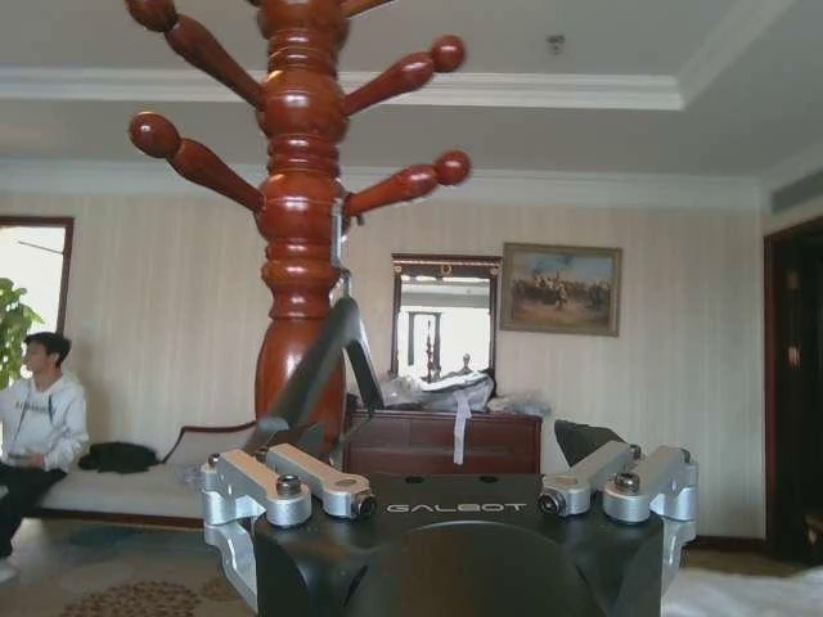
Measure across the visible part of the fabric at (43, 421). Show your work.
Real size ~ 43.0 cm
Edges: (43, 392), (45, 469)
Apparent size = sqrt((45 - 43)**2 + (469 - 392)**2) = 77 px
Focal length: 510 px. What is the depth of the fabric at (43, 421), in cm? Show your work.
Distance = focal length * real size / apparent size = 510 * 43.0 / 77 = 284.8 cm
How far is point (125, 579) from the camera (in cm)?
258.7
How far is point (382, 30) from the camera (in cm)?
223.7
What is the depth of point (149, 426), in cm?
357.8
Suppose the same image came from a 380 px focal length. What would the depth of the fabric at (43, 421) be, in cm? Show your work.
Distance = focal length * real size / apparent size = 380 * 43.0 / 77 = 212.2 cm
